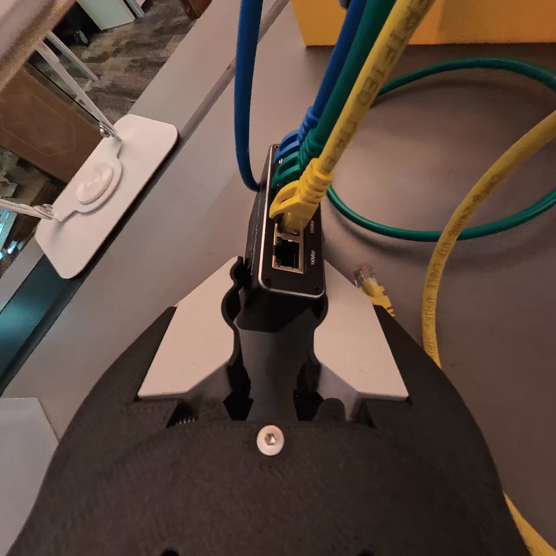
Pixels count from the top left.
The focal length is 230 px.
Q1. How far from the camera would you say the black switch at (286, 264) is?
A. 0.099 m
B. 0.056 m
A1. A

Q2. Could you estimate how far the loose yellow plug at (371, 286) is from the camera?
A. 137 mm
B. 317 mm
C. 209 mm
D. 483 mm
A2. A

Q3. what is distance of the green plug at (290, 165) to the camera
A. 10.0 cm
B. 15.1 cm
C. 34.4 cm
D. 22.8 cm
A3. A

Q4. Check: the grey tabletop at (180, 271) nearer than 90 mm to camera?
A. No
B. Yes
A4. A

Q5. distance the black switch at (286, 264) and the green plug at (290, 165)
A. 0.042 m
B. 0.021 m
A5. A

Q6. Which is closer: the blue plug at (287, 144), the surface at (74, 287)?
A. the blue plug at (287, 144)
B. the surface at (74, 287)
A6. A

